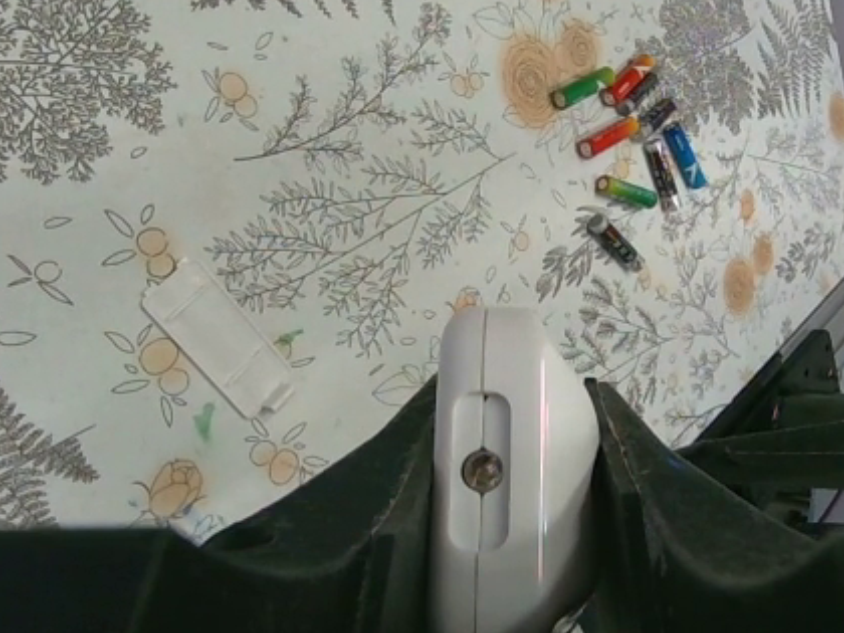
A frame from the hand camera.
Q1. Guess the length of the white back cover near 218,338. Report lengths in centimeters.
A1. ~6.0 centimeters.

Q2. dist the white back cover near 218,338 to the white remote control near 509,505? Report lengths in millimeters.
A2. ~203 millimeters.

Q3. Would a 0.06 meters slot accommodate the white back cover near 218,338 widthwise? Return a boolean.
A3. True

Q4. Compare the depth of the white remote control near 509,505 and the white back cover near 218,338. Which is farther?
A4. The white back cover.

